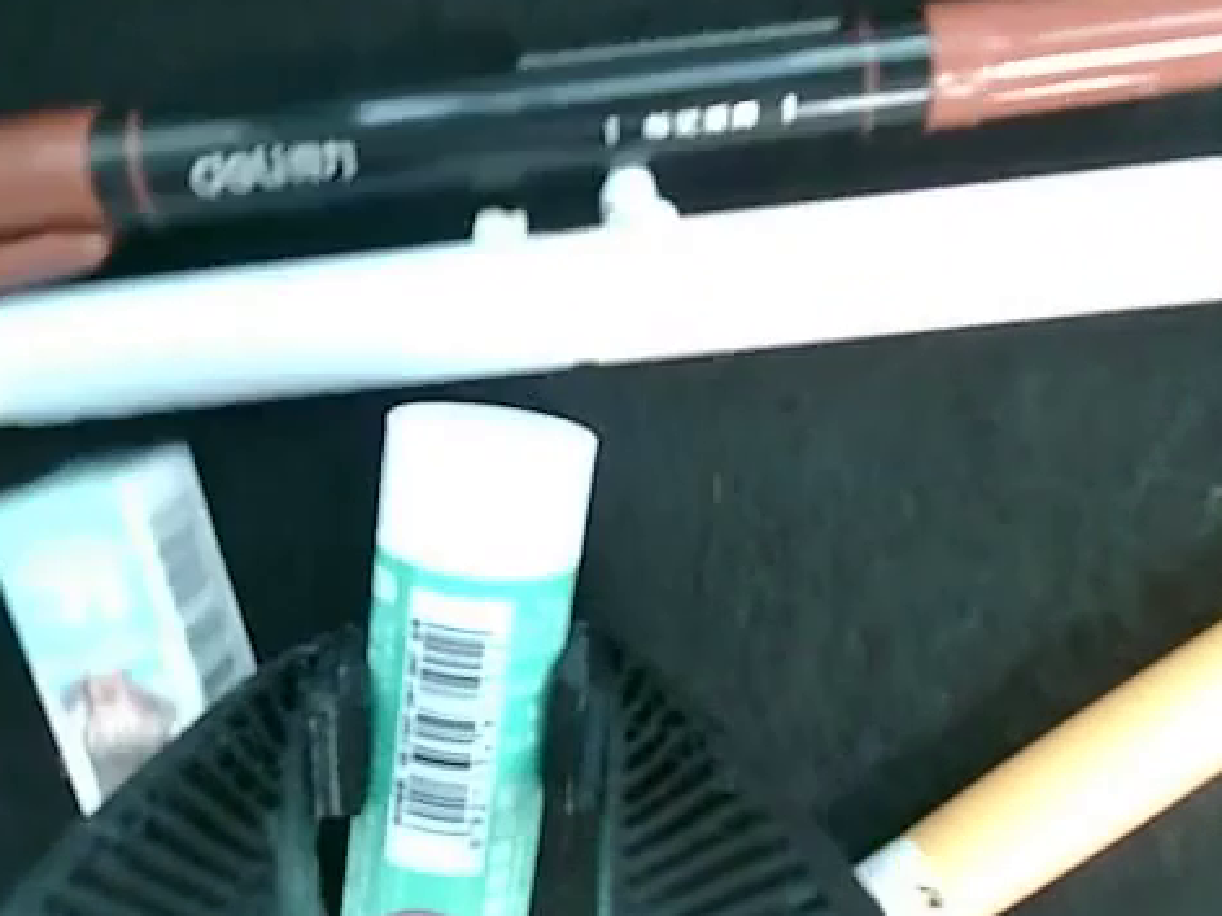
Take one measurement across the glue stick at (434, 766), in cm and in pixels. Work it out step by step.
Actual size ≈ 1.8 cm
Endpoints: (370, 761), (541, 777)
Size in pixels = √((541 − 370)² + (777 − 761)²) = 172 px
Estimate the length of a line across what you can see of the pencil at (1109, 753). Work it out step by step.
Actual size ≈ 1.3 cm
Endpoints: (1082, 712), (1152, 818)
Size in pixels = √((1152 − 1082)² + (818 − 712)²) = 127 px
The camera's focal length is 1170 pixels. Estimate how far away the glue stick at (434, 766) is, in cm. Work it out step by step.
Depth = focal length × actual size / size in pixels = 1170 × 1.8 / 172 = 12.2 cm
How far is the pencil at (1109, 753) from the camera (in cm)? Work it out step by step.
Depth = focal length × actual size / size in pixels = 1170 × 1.3 / 127 = 12.0 cm
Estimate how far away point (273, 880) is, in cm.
9.7
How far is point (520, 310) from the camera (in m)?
0.11
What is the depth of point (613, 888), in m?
0.10
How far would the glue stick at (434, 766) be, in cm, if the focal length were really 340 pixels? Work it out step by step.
Depth = focal length × actual size / size in pixels = 340 × 1.8 / 172 = 3.6 cm
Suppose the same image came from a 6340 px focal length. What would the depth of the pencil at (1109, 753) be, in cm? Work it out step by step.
Depth = focal length × actual size / size in pixels = 6340 × 1.3 / 127 = 64.9 cm
